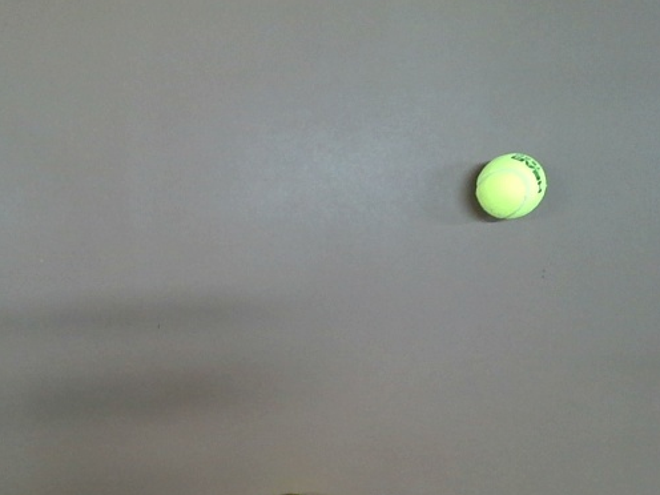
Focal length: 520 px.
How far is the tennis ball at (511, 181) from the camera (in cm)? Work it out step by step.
Physical size ≈ 6.6 cm
Edge pixels: (511, 153), (511, 218)
Apparent size = 218 - 153 = 65 px
Depth = focal length · physical size / apparent size = 520 · 6.6 / 65 = 52.8 cm
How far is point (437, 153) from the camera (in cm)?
56.8
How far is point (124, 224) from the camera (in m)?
0.58
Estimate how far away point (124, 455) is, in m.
0.64
